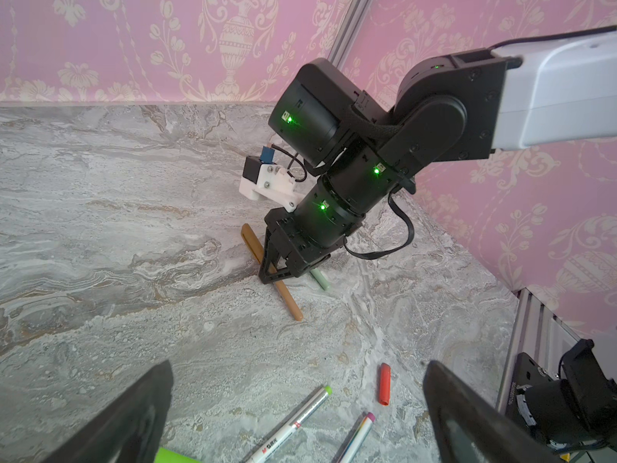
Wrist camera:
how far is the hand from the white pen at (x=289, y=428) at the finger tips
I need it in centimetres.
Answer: about 20.1 centimetres
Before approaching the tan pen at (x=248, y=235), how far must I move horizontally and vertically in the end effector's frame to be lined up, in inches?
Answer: left: 2.8 inches, then down: 3.4 inches
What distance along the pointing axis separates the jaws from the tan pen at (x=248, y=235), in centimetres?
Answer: about 26.1 centimetres
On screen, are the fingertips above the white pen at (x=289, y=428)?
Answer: yes
